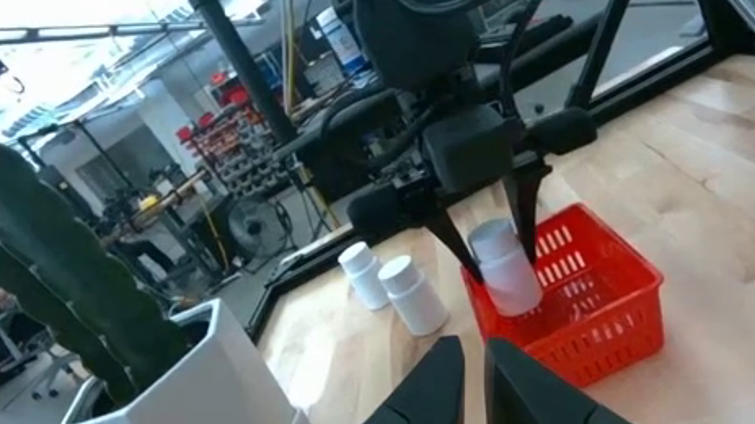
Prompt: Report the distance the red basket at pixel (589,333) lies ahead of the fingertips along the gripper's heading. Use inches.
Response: 7.6

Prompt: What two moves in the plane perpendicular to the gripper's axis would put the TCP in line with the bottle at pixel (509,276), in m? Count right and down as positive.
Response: [0.054, 0.090]

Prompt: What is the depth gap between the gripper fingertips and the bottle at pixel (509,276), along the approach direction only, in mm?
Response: 285

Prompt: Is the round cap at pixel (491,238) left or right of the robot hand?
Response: right

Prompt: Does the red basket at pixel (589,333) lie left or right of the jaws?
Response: right

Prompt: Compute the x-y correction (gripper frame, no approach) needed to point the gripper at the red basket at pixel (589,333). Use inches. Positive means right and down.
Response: [3.5, 3.6]

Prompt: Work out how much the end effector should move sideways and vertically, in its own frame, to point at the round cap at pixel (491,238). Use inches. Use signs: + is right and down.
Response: [1.6, 2.5]

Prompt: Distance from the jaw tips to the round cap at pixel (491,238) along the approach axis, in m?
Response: 0.293

